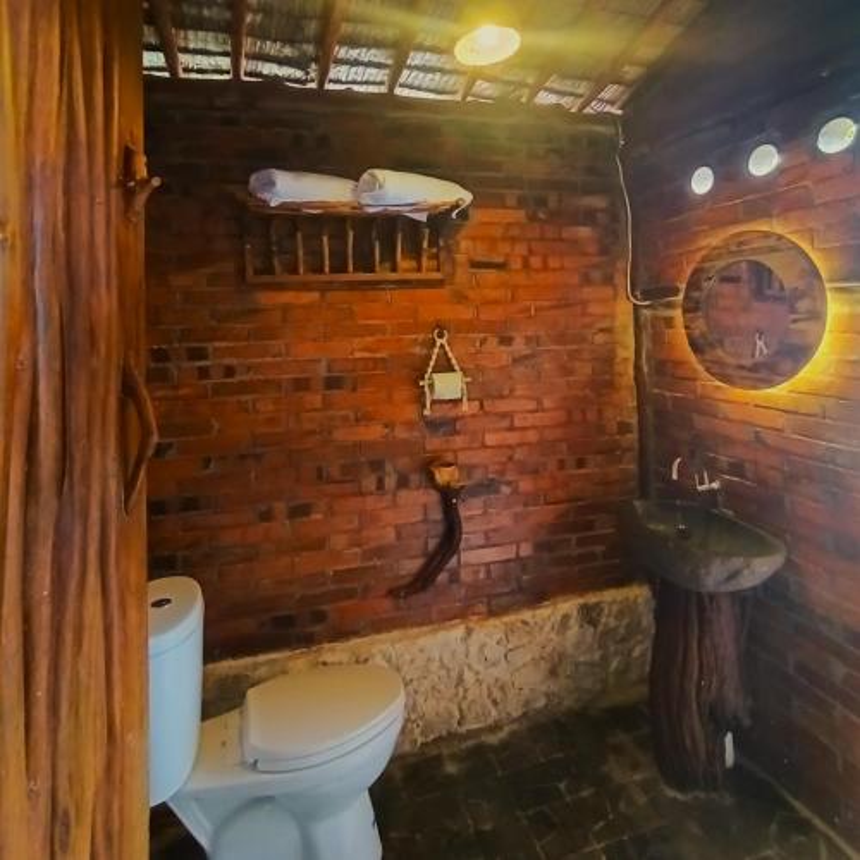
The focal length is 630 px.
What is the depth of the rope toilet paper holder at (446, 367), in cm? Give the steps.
Edges: (437, 327), (448, 405)
Real size ≈ 27.0 cm
Size in the image = √((448 - 437)² + (405 - 327)²) = 79 px
Depth = focal length · real size / size in the image = 630 · 27.0 / 79 = 215.3 cm
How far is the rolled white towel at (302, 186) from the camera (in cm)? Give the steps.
Edges: (248, 186), (355, 186)
Real size ≈ 31.6 cm
Size in the image = 355 - 248 = 107 px
Depth = focal length · real size / size in the image = 630 · 31.6 / 107 = 186.1 cm
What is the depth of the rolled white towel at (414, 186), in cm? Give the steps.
Edges: (356, 192), (472, 193)
Real size ≈ 34.9 cm
Size in the image = √((472 - 356)² + (193 - 192)²) = 116 px
Depth = focal length · real size / size in the image = 630 · 34.9 / 116 = 189.5 cm
